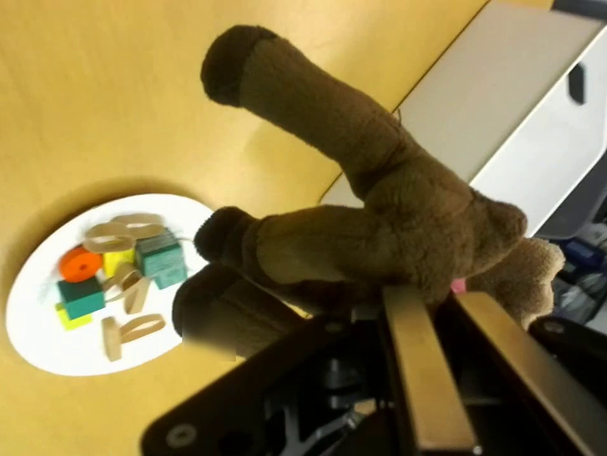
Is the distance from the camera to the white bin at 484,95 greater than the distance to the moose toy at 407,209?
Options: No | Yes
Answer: Yes
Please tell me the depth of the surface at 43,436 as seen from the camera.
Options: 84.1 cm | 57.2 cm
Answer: 57.2 cm
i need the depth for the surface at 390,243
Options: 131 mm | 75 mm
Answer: 131 mm
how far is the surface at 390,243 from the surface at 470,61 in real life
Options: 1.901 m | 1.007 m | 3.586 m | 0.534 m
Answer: 0.534 m
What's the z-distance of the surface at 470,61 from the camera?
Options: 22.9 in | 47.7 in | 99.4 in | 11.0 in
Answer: 22.9 in
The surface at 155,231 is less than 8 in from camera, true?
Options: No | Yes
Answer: No
